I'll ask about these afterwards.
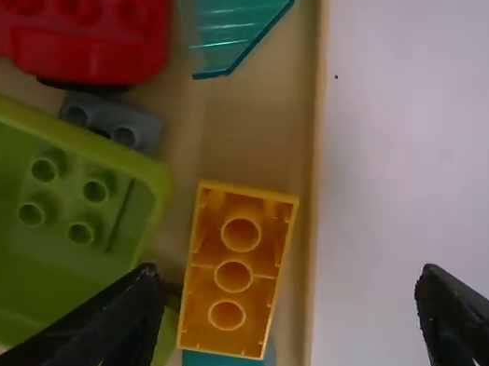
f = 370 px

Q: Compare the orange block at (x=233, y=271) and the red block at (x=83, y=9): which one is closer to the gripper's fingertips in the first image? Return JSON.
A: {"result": "orange block"}
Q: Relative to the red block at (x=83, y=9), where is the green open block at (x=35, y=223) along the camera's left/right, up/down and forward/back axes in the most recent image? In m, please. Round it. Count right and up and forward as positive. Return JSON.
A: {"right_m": -0.03, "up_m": -0.06, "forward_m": 0.03}
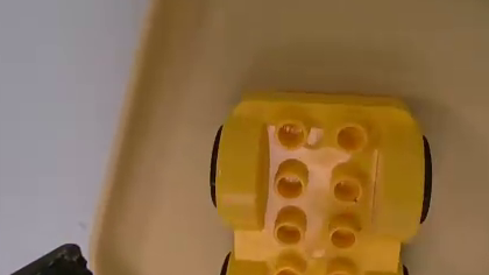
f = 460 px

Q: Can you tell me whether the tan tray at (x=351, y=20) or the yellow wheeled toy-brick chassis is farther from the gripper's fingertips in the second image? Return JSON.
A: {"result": "tan tray"}
